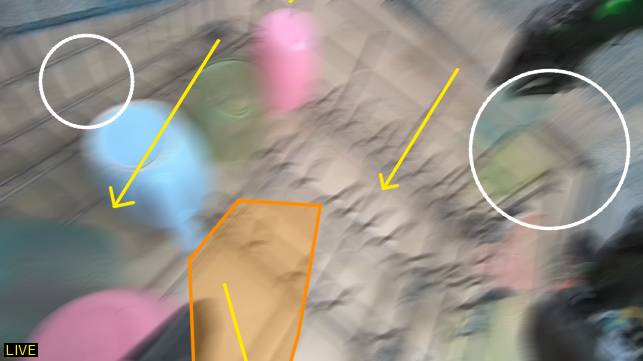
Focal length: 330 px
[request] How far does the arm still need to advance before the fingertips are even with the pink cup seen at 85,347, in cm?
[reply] 5 cm
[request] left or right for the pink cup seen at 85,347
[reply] left
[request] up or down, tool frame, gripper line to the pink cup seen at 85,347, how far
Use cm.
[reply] 9 cm down
